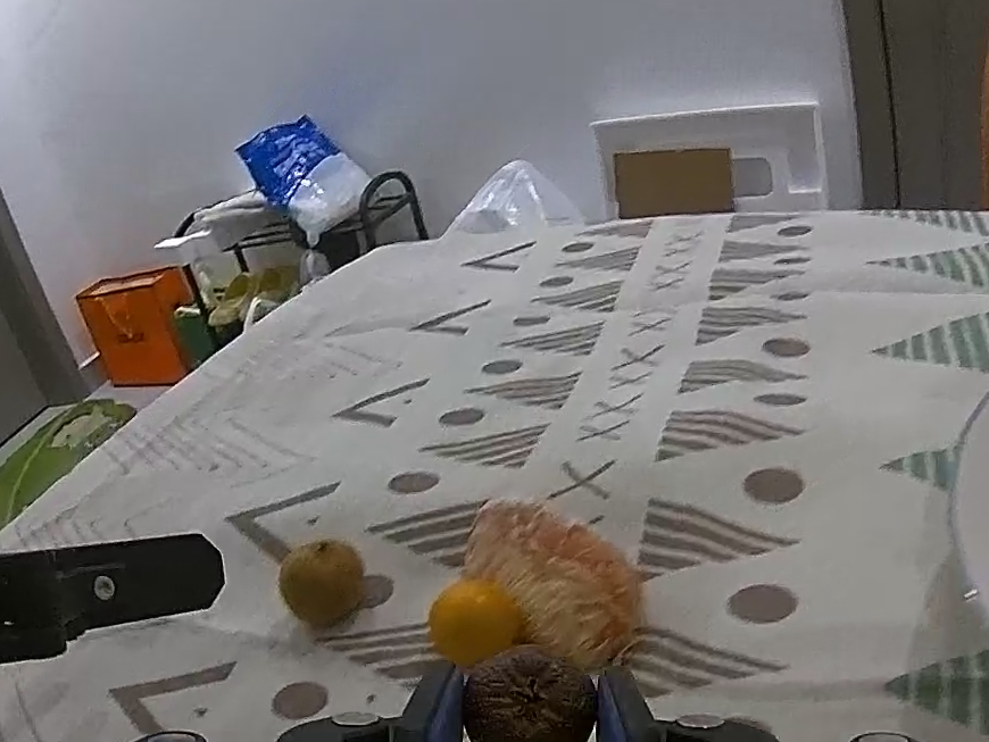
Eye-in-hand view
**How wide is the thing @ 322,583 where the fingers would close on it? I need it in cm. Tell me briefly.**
The width across the thing @ 322,583 works out to 2.9cm.

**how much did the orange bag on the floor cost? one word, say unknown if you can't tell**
Unknown

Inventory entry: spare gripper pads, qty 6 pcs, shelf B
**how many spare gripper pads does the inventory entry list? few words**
6 pcs

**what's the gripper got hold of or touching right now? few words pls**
a dark brown, wrinkled round object

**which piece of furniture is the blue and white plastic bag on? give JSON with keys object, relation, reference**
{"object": "blue and white plastic bag", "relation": "on", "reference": "dark metal rack"}

